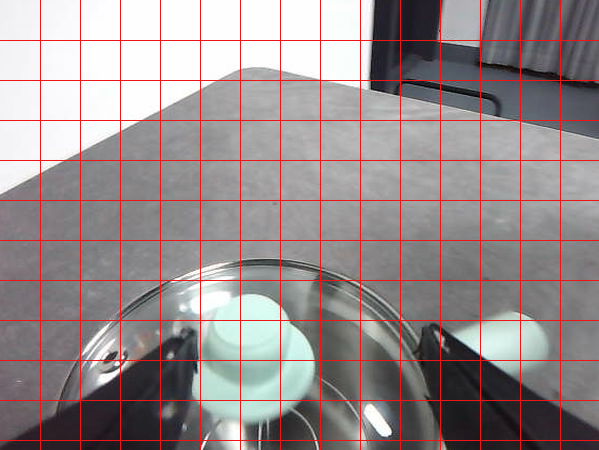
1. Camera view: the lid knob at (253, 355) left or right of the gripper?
left
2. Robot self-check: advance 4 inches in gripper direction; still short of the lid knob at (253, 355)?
No
